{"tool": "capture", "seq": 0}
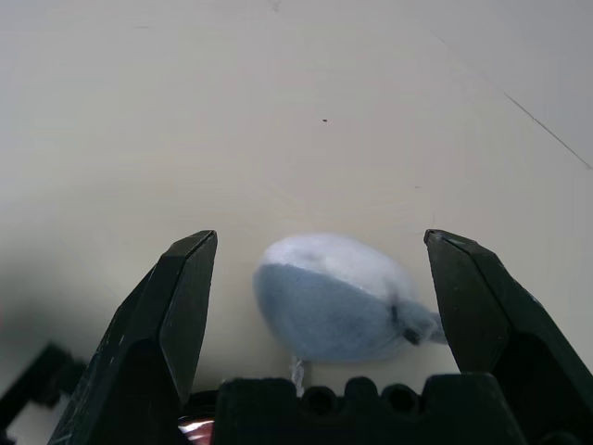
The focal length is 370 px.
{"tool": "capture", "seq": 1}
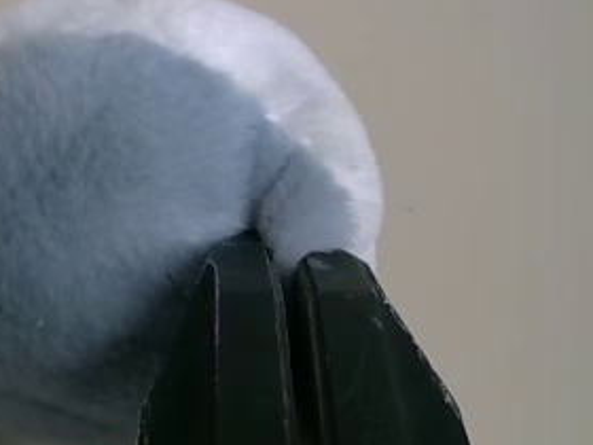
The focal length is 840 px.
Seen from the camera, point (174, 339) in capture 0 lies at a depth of eighty-five millimetres.
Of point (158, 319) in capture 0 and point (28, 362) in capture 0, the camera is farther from point (28, 362) in capture 0.
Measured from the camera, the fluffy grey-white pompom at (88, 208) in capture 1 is one hundred thirteen millimetres away.
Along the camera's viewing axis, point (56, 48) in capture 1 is one hundred thirteen millimetres out.
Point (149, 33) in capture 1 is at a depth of one hundred fifteen millimetres.
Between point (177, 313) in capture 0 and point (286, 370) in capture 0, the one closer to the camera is point (177, 313) in capture 0.
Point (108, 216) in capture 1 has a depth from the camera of one hundred fourteen millimetres.
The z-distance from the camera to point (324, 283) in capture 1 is one hundred six millimetres.
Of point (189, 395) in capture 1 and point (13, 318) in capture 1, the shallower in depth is point (189, 395) in capture 1.
